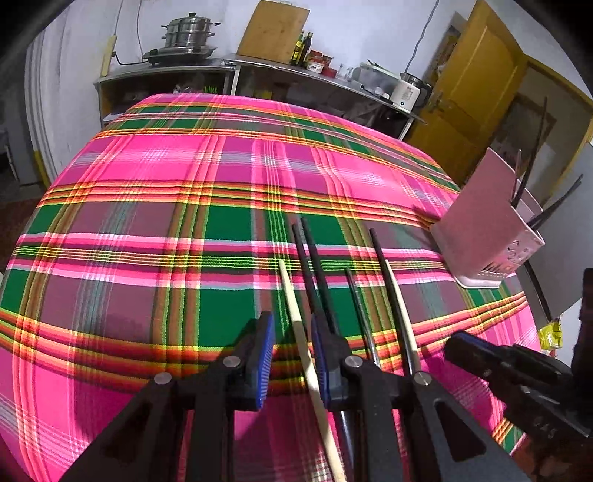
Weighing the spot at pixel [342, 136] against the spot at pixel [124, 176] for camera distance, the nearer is the spot at pixel [124, 176].
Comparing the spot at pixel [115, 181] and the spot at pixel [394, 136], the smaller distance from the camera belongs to the spot at pixel [115, 181].
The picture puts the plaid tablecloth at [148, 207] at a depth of 15.6 cm.
